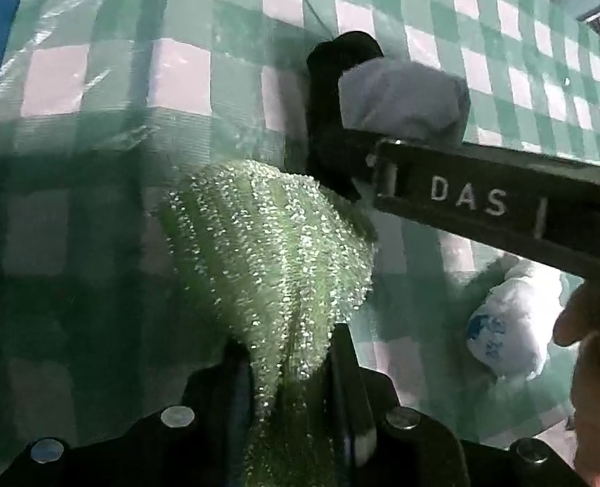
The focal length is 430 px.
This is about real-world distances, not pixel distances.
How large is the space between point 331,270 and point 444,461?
0.191 feet

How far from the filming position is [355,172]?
16.3 centimetres

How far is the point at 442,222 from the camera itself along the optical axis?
0.322ft

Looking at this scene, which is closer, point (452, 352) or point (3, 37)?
point (3, 37)

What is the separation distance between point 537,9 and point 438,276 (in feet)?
1.046

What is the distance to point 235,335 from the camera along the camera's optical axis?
10.1cm

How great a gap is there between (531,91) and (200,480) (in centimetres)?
39.4

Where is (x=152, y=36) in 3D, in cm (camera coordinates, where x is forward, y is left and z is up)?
(16.9, 6.6, 9.2)

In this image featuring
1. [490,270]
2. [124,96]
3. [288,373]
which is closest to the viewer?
[288,373]

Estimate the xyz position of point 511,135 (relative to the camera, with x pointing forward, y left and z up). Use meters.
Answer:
(0.311, -0.171, 0.085)

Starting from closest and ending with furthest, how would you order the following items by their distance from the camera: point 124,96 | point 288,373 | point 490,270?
1. point 288,373
2. point 124,96
3. point 490,270

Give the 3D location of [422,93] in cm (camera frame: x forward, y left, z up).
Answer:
(16.0, -4.9, 6.0)

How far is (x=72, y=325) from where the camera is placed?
147 millimetres

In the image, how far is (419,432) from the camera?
7.6cm

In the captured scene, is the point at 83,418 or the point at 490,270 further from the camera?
the point at 490,270

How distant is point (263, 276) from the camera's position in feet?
0.335

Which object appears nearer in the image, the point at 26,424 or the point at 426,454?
the point at 426,454

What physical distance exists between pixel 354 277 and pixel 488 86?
26.8 centimetres

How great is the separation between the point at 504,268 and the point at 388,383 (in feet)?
0.710

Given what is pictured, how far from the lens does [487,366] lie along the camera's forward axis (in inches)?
9.47

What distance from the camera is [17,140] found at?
5.93 inches

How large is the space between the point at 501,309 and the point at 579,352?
0.358 feet

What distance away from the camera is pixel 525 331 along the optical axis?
20.9 cm
